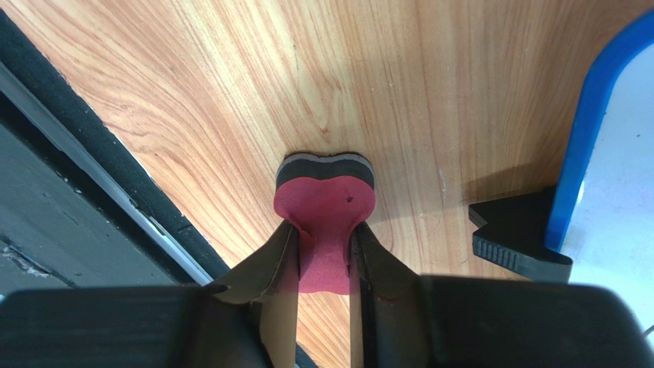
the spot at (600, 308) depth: 32 mm.
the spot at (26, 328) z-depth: 32 mm.
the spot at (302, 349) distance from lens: 256 mm.
